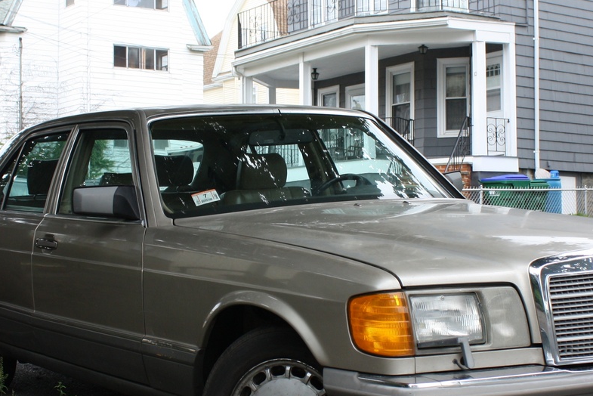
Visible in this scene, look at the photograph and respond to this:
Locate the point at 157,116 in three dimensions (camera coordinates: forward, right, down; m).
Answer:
(5.06, -0.69, -0.41)

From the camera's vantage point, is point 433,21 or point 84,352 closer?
point 84,352

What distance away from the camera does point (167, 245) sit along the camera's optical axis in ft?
14.6

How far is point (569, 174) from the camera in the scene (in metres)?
23.1

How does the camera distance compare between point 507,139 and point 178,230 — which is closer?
point 178,230

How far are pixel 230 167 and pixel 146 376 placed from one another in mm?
1089

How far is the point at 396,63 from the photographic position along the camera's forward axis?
79.4 ft

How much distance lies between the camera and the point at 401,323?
3.40m

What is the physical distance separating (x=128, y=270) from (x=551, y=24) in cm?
1969

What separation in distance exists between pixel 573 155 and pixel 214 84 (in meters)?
24.4

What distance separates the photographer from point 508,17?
865 inches

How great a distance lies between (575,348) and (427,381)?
1.90 feet

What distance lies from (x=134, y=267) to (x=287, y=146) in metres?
1.05

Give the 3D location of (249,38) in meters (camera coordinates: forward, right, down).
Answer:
(26.16, -1.20, -4.07)

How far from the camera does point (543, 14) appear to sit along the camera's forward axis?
2263 centimetres

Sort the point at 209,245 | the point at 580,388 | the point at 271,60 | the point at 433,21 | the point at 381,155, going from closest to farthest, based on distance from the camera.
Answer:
1. the point at 580,388
2. the point at 209,245
3. the point at 381,155
4. the point at 433,21
5. the point at 271,60

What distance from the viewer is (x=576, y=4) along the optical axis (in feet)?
76.3

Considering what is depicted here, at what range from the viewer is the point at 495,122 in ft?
72.4

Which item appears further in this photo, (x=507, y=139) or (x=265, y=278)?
(x=507, y=139)

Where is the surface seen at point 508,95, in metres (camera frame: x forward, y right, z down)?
(22.10, 4.60, -2.22)

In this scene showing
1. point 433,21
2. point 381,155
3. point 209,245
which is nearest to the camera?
point 209,245

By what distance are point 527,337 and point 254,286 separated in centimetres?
106

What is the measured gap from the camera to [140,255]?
4589 mm
